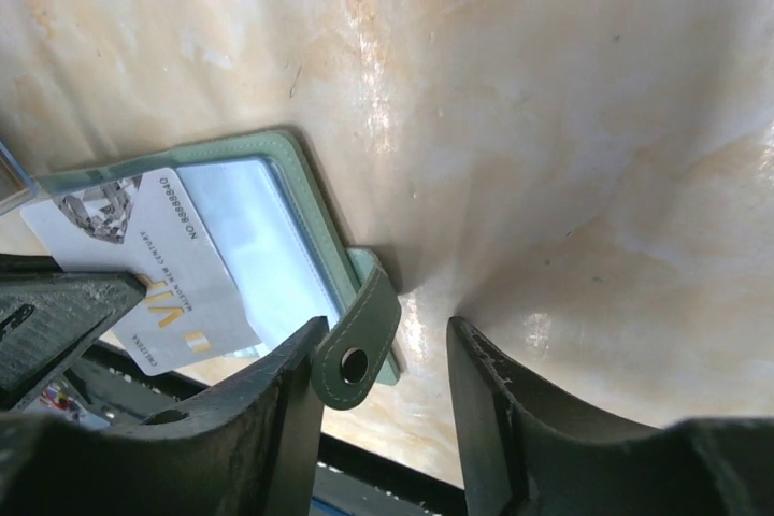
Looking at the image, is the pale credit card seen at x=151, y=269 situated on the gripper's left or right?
Left.

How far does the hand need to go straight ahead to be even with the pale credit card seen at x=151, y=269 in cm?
Roughly 3.1 cm.

